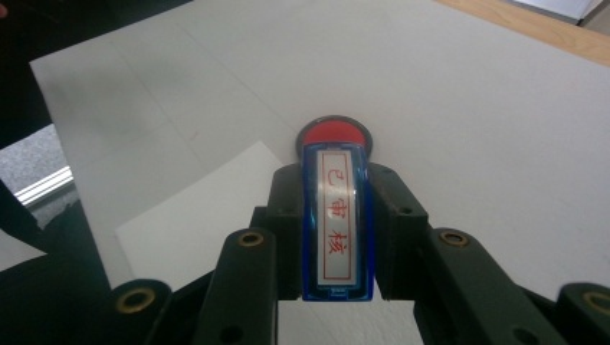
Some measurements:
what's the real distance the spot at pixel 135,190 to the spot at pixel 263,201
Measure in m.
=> It comes to 0.123 meters.
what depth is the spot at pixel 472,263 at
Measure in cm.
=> About 6.2 centimeters.
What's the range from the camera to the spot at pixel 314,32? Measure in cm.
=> 41.7 centimeters, roughly.
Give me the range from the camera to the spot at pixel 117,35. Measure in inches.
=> Maybe 18.2 inches.
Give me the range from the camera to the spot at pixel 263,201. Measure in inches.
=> It's about 10.5 inches away.
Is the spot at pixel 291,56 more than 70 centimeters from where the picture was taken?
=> No.
